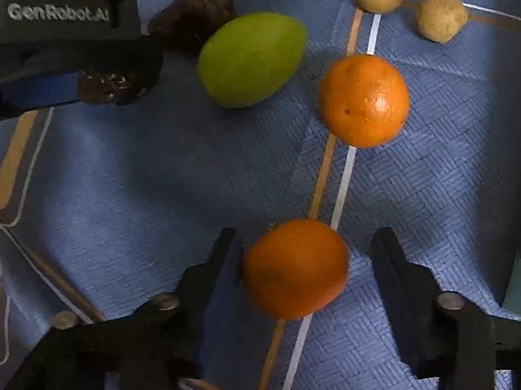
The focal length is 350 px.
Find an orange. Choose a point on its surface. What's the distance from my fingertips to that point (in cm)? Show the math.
Where the fingertips would meet: pixel (306, 241), depth ≈ 12.9 cm
Orange: pixel (294, 270), depth ≈ 10.3 cm
Ahead = object depth − fingertip depth = 10.3 − 12.9 = -2.6 cm
Right of the fingertips ≈ -0.4 cm
Down from the fingertips ≈ 0.2 cm
Distance = √(ahead² + right² + down²) = √((-2.6)² + (-0.4)² + 0.2²) = 2.6 cm
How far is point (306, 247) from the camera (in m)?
0.108
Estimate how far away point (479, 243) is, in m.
0.123
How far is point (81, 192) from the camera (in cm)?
16.4
